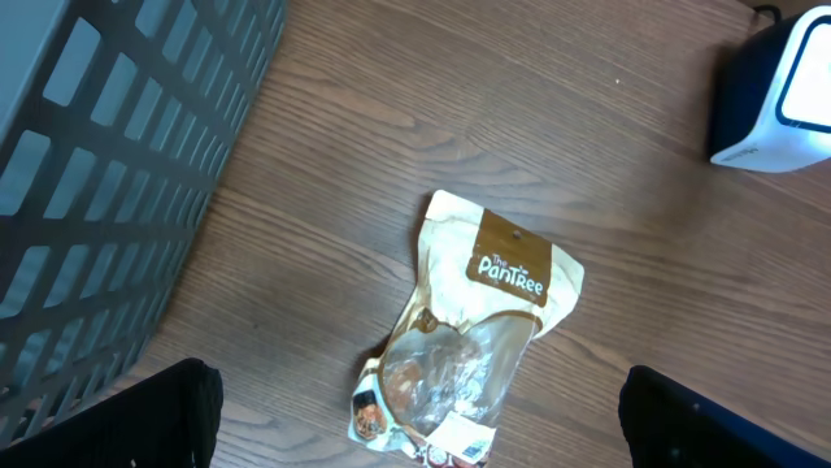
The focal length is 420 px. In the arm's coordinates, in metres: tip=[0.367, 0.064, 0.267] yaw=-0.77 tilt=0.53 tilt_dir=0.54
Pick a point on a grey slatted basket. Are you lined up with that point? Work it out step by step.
Grey slatted basket: at (131, 79)
Where the gripper would land: (368, 290)
Offset right in the picture: about -0.100 m
Offset up in the picture: about 0.096 m
Picture right, in the arm's axes = (cos(yaw), sin(yaw)) = (cos(-0.77), sin(-0.77)) = (0.718, -0.696)
Picture up, in the arm's axes = (-sin(yaw), cos(yaw)) = (0.696, 0.718)
Move = offset right * picture right + offset up * picture up = -0.100 * (0.718, -0.696) + 0.096 * (0.696, 0.718) = (-0.005, 0.139) m
New position = tip + move = (0.367, 0.064) + (-0.005, 0.139) = (0.362, 0.203) m
Length of the move = sqrt((-0.005)^2 + 0.139^2) = 0.139 m
Lined up (within 0.02 m)? 0.139 >= 0.02, so no
